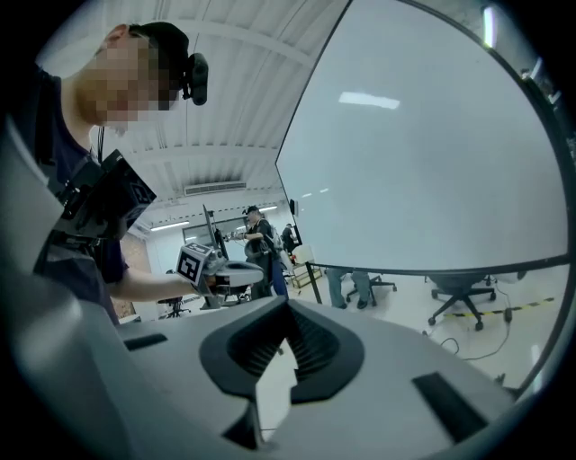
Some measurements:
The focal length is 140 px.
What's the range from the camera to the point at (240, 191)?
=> The point at (240, 191) has a depth from the camera of 344.6 centimeters.
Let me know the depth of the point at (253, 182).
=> The point at (253, 182) lies at roughly 381.1 centimeters from the camera.
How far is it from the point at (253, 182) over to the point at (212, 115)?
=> The estimated distance from the point at (212, 115) to the point at (253, 182) is 241.8 centimeters.
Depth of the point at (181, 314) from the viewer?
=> The range from the camera to the point at (181, 314) is 267.1 centimeters.
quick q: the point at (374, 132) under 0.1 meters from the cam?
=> no
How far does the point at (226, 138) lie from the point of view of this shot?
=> The camera sees the point at (226, 138) at a depth of 192.1 centimeters.
